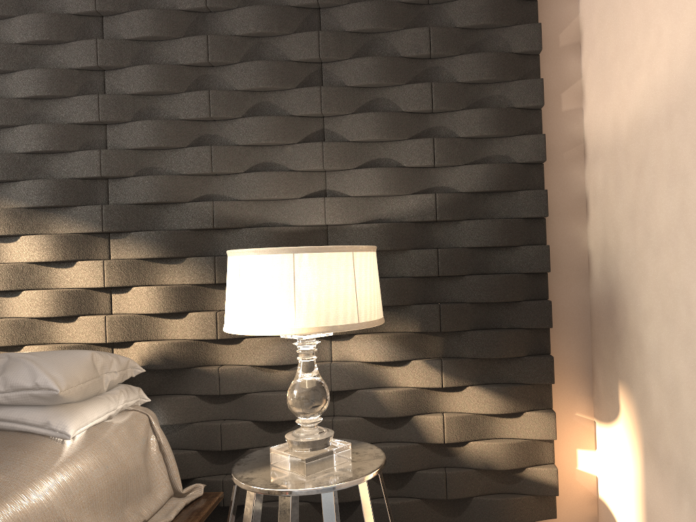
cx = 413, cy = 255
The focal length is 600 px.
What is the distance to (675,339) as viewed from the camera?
1455 mm

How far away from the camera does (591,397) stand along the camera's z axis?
7.29 ft

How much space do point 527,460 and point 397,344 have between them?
0.63 meters

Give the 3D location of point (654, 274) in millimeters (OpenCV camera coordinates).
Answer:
(635, 51, 1579)

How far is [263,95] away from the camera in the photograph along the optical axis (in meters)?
2.18

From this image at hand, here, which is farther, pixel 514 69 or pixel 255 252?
pixel 514 69

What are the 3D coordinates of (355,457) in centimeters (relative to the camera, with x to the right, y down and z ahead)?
(-17, 61, 179)

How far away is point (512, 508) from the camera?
213 centimetres

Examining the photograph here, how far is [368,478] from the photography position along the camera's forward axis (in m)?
1.64

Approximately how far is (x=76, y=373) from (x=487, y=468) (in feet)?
4.54

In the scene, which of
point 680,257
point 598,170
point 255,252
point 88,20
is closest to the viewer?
point 680,257

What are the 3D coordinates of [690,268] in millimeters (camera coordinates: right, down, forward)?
(629, 31, 1358)

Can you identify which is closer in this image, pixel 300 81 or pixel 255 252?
pixel 255 252

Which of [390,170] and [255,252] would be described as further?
[390,170]

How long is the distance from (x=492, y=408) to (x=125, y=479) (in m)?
1.19

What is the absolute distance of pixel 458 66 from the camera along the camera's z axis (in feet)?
7.09

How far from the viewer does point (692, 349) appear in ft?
4.48

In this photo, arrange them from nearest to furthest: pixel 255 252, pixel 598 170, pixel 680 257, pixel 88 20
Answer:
pixel 680 257
pixel 255 252
pixel 598 170
pixel 88 20

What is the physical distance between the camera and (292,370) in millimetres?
2167

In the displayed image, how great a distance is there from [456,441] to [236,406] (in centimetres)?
80

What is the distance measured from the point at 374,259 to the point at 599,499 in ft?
4.18

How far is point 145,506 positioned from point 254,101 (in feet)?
4.59

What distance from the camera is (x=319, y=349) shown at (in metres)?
2.18
